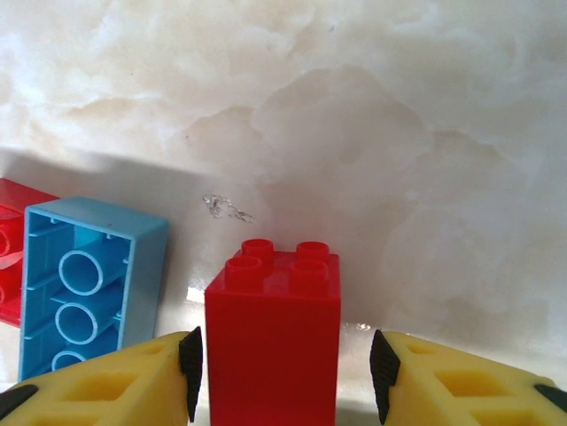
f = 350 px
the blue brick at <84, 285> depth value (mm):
97
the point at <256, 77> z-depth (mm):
98
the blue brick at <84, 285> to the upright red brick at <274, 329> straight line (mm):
56
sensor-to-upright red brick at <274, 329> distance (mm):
81
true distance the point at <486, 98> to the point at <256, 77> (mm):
63
